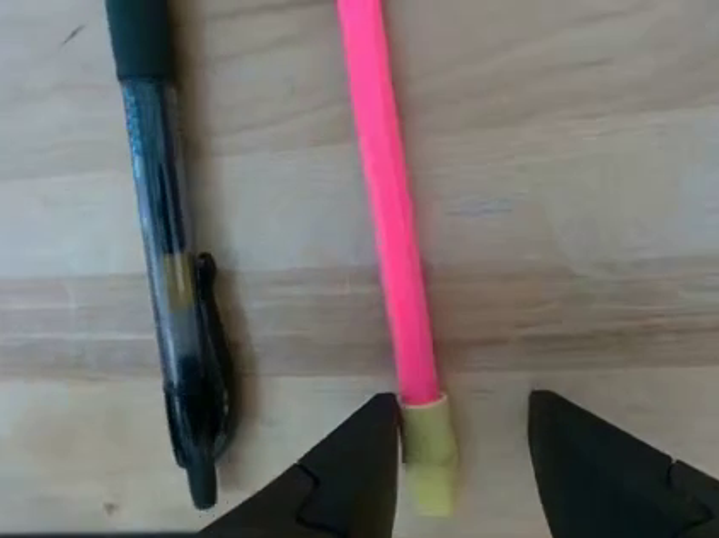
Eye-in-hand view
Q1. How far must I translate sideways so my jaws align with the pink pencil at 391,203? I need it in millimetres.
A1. 13 mm left

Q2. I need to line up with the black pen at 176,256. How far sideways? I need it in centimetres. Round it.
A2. 5 cm left

